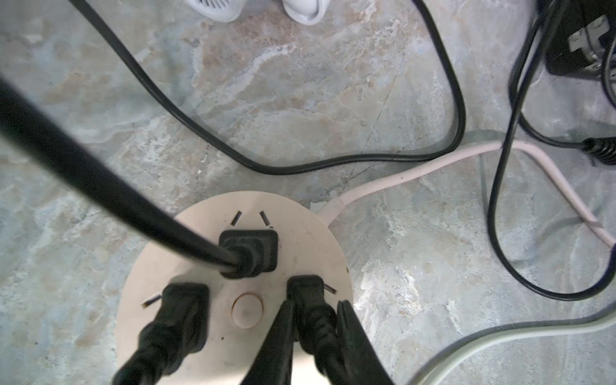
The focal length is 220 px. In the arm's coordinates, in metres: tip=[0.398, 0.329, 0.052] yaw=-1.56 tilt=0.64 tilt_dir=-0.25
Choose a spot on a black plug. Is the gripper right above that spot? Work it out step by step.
Black plug: at (304, 286)
Spot straight below the gripper: (314, 314)
Error right in the picture ≈ -0.003 m
Error up in the picture ≈ 0.009 m
Picture right, in the arm's axes = (cos(yaw), sin(yaw)) = (cos(-1.56), sin(-1.56)) = (0.011, -1.000)
Picture up, in the arm's axes = (-sin(yaw), cos(yaw)) = (1.000, 0.011)
Move = error right * picture right + error up * picture up = -0.003 * (0.011, -1.000) + 0.009 * (1.000, 0.011) = (0.009, 0.003) m
Target = tip + move = (0.398, 0.329) + (0.009, 0.003) = (0.407, 0.332) m
Distance to move = sqrt(0.009^2 + 0.003^2) = 0.009 m
Lined up (within 0.02 m)? 0.009 < 0.02, so yes
